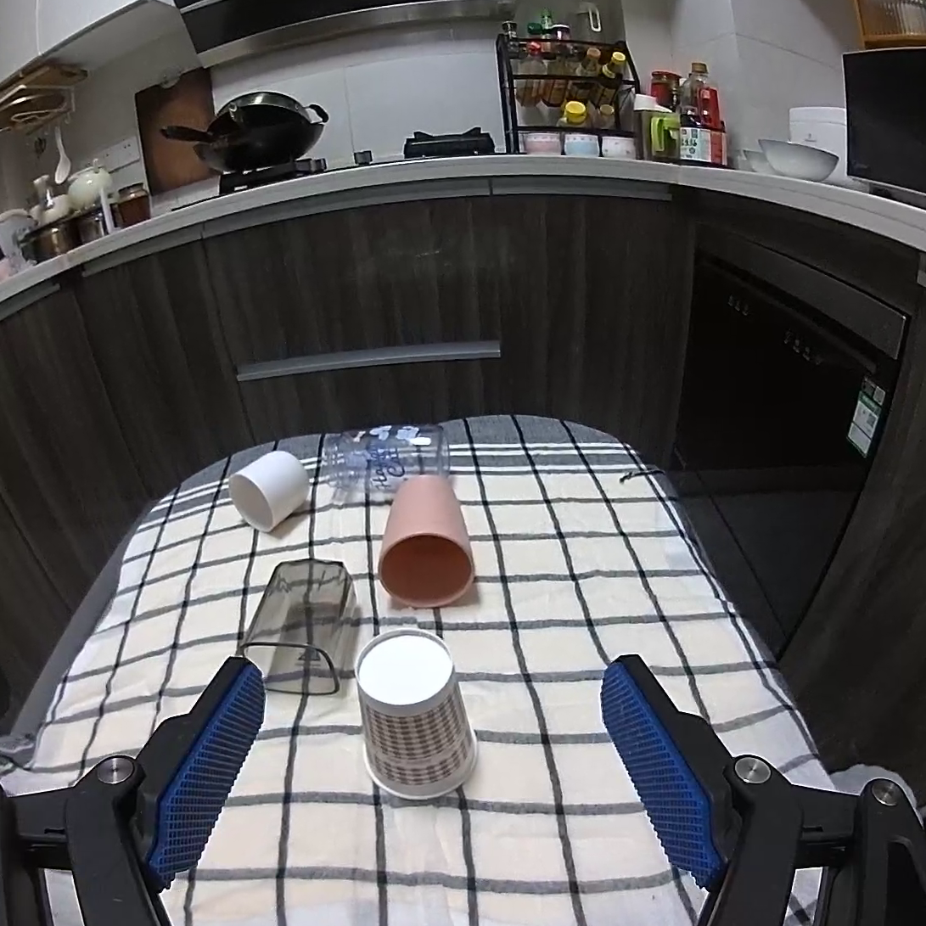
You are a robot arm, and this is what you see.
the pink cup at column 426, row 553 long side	11.8 cm.
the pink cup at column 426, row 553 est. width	6.5 cm.
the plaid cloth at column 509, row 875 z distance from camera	24.7 cm.
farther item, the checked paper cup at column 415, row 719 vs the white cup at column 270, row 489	The white cup.
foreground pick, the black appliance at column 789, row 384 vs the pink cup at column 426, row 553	The pink cup.
